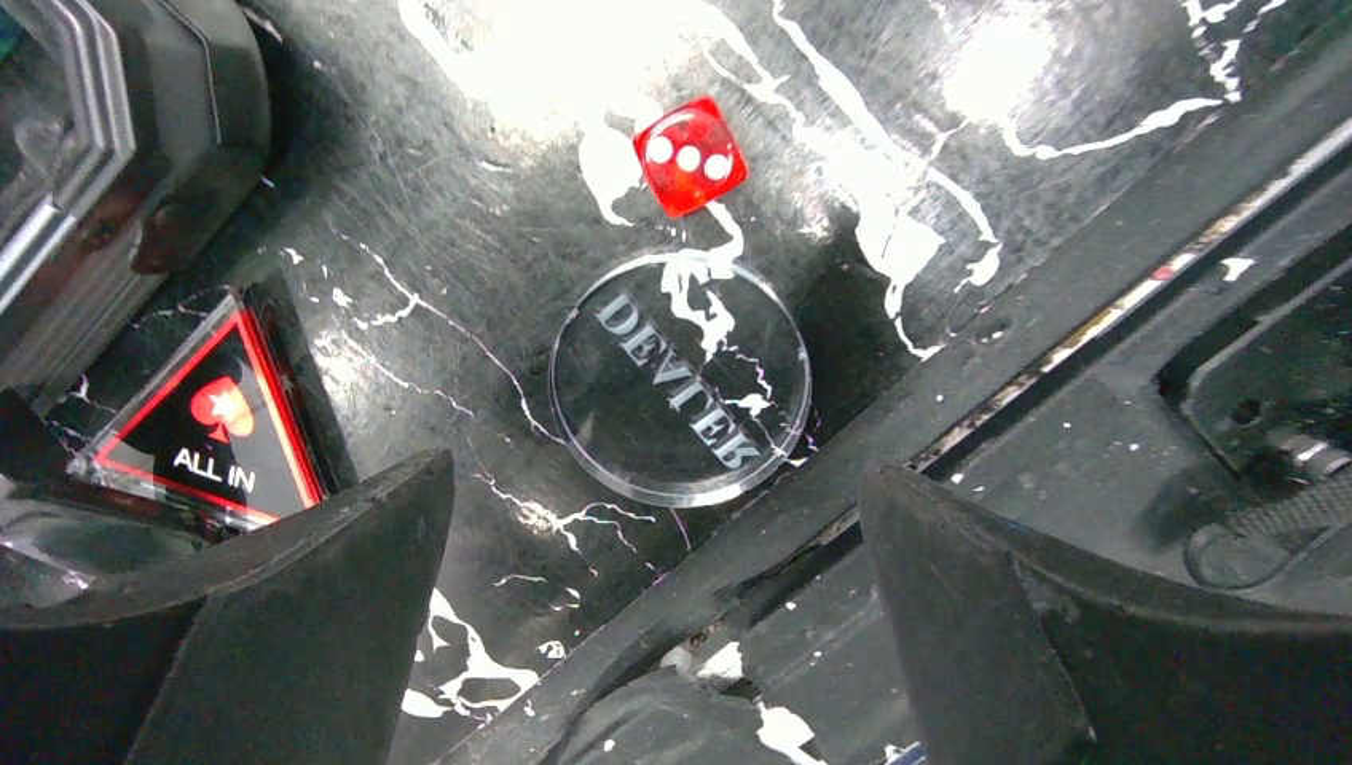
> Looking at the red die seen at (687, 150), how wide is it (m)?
0.017 meters
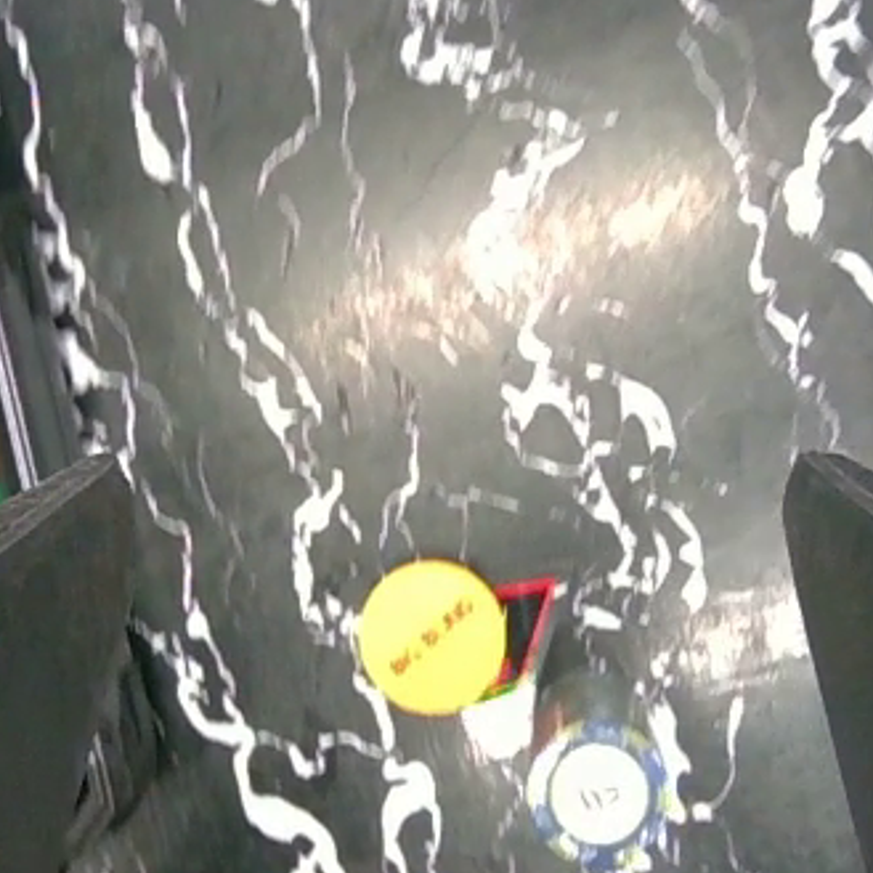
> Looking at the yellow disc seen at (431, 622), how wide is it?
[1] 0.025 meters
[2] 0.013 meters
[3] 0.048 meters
3
